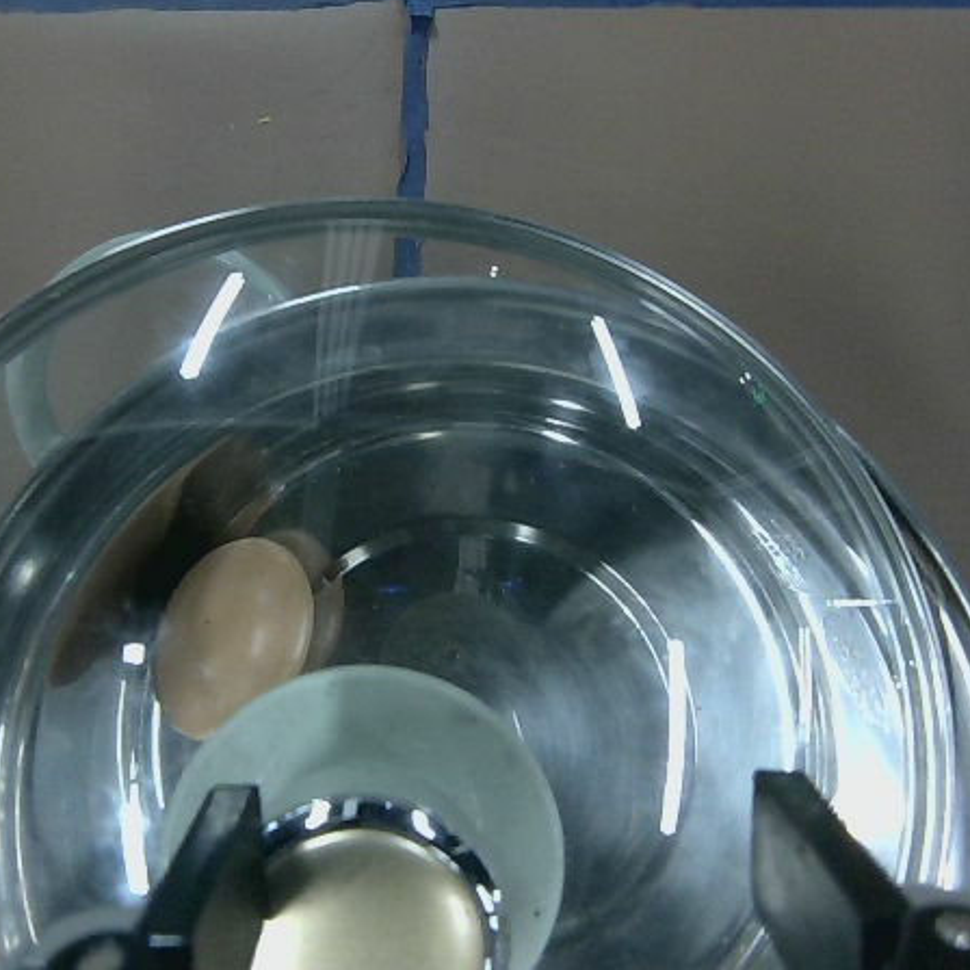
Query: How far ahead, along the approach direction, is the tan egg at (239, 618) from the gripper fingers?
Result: 12 cm
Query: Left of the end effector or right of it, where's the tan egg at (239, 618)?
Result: left
